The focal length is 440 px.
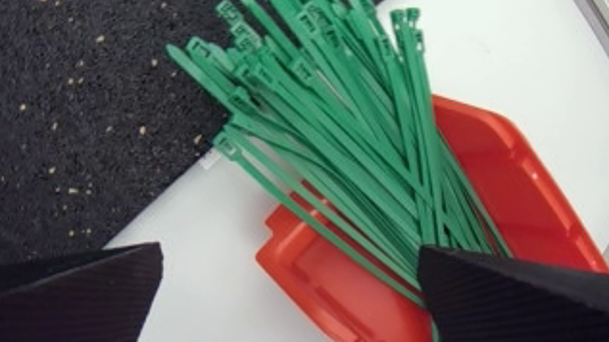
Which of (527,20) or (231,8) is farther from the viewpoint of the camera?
(527,20)

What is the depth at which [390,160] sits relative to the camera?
0.814 ft

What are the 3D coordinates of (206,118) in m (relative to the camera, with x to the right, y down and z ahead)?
(-0.065, -0.035, 0.285)

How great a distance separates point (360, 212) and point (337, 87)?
0.076 meters

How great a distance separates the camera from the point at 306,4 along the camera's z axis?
21.3 centimetres

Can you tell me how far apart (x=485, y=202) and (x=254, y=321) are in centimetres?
18.3

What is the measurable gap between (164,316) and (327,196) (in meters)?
0.150

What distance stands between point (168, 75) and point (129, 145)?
53mm

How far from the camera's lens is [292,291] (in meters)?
0.221

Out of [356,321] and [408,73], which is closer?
[408,73]

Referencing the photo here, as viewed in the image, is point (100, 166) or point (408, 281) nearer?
point (100, 166)

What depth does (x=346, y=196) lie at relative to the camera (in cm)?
25.0

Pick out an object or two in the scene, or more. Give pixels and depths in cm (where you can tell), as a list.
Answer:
- green cable ties (342,133)
- red box (542,210): 23.4 cm

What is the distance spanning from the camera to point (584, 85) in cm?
38.4

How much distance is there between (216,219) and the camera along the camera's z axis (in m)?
0.297

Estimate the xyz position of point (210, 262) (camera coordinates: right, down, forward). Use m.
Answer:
(-0.065, 0.064, 0.296)

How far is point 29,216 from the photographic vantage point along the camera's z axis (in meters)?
0.257

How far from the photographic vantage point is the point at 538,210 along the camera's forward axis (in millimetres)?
238
